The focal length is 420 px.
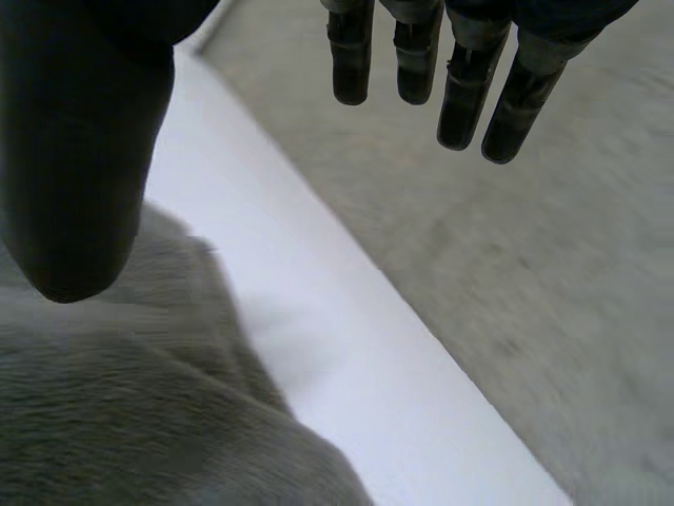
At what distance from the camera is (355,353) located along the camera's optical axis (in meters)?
0.44

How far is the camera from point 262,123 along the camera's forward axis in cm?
76.1

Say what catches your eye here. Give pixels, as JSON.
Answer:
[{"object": "towel", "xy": [116, 411]}]

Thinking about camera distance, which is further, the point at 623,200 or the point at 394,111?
the point at 394,111

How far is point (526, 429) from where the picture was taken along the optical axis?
0.56 meters

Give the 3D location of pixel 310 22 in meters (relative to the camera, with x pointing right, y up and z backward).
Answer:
(-0.040, 0.392, -0.713)

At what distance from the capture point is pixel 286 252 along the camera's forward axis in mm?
482

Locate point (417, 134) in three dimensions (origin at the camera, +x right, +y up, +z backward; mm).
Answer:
(128, 174, -629)

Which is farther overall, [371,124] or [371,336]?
[371,124]

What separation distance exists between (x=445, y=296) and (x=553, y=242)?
0.16 metres

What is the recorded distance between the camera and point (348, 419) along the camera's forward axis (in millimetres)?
367

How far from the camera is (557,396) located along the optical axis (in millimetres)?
545

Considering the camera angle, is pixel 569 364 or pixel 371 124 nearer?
pixel 569 364

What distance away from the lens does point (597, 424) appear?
52.4cm

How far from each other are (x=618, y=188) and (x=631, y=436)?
1.011 feet

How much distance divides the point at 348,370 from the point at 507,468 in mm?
247

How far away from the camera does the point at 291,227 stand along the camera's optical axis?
0.54m

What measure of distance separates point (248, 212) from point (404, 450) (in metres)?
0.30
